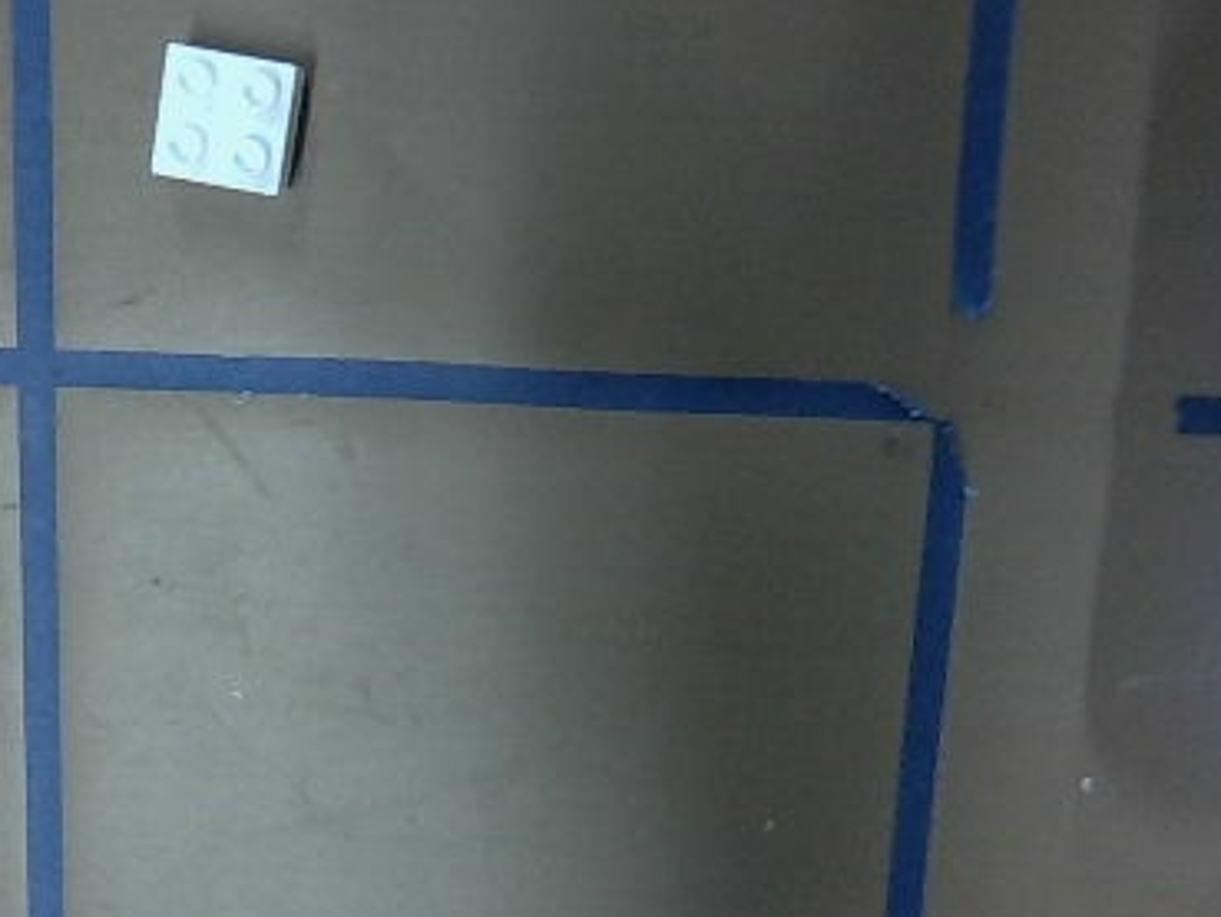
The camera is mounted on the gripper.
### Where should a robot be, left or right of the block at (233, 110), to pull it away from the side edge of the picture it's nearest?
right

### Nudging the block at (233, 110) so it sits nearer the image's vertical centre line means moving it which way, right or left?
right

